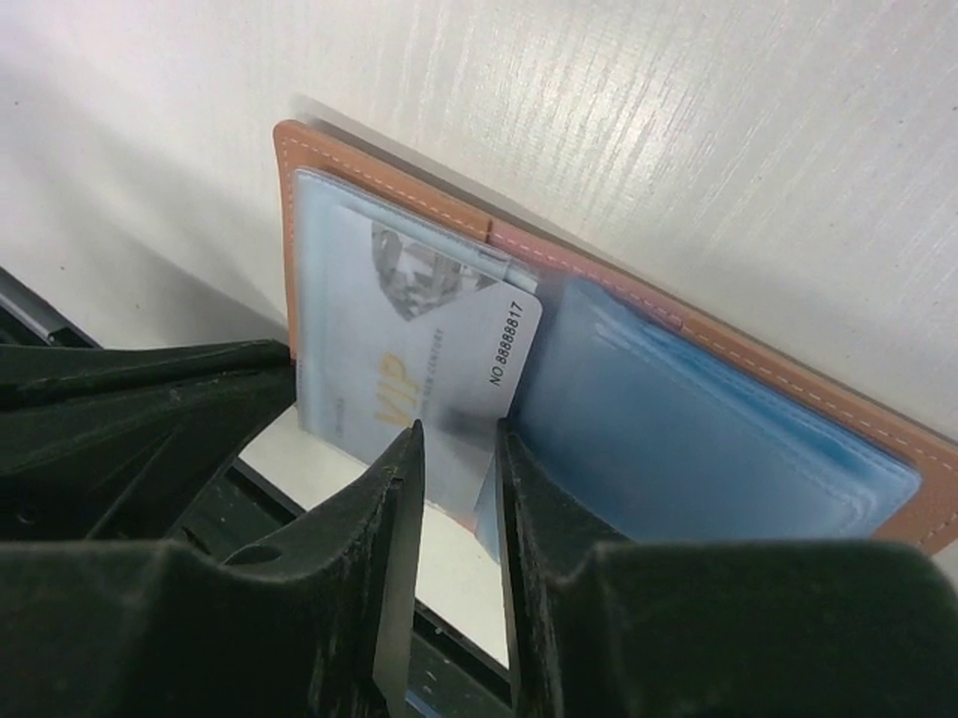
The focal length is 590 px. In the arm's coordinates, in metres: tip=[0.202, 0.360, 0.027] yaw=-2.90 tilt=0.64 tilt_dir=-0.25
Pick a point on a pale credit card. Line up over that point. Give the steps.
Pale credit card: at (424, 337)
Where the gripper would land: (468, 431)
Gap right in the picture ≈ -0.010 m
Gap up in the picture ≈ 0.027 m
Picture right, in the arm's axes = (cos(yaw), sin(yaw)) = (cos(-2.90), sin(-2.90)) = (-0.971, -0.239)
Picture up, in the arm's axes = (-sin(yaw), cos(yaw)) = (0.239, -0.971)
Move = gap right × picture right + gap up × picture up = -0.010 × (-0.971, -0.239) + 0.027 × (0.239, -0.971) = (0.016, -0.024) m
New position = tip + move = (0.202, 0.360) + (0.016, -0.024) = (0.218, 0.336) m
Distance to move = √(0.016² + (-0.024)²) = 0.029 m
Lined up before the move (within 0.02 m)? 0.029 ≥ 0.02, so no
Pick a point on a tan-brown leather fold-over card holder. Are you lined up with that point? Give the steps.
Tan-brown leather fold-over card holder: at (922, 522)
Where the gripper would land: (468, 431)
Gap right in the picture ≈ 0.094 m
Gap up in the picture ≈ 0.019 m (measured in the arm's xy plane; from this camera angle, the point appears below the landing spot)
Picture right, in the arm's axes = (cos(yaw), sin(yaw)) = (cos(-2.90), sin(-2.90)) = (-0.971, -0.239)
Picture up, in the arm's axes = (-sin(yaw), cos(yaw)) = (0.239, -0.971)
Move = gap right × picture right + gap up × picture up = 0.094 × (-0.971, -0.239) + 0.019 × (0.239, -0.971) = (-0.087, -0.041) m
New position = tip + move = (0.202, 0.360) + (-0.087, -0.041) = (0.115, 0.319) m
Distance to move = √((-0.087)² + (-0.041)²) = 0.096 m
Lined up (within 0.02 m)? 0.096 ≥ 0.02, so no
